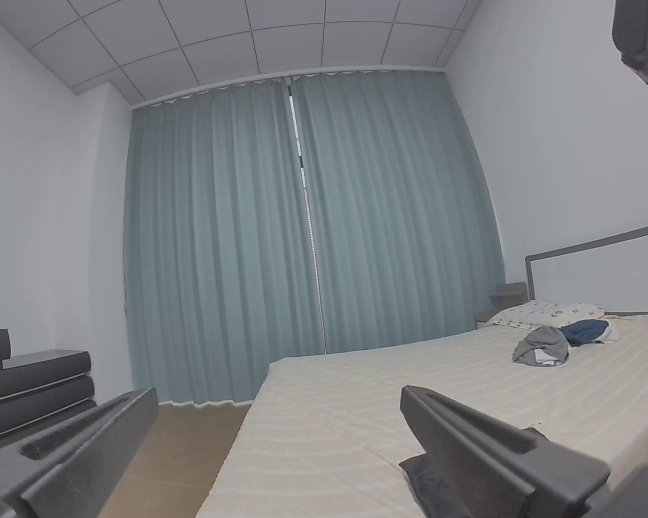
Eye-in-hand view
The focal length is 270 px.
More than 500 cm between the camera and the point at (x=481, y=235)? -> No
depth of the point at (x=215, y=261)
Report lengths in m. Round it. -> 1.99 m
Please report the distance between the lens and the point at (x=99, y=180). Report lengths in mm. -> 1644 mm
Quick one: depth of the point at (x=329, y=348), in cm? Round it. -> 196 cm
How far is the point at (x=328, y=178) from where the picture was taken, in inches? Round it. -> 85 in
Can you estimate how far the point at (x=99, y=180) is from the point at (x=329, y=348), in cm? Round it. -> 231 cm
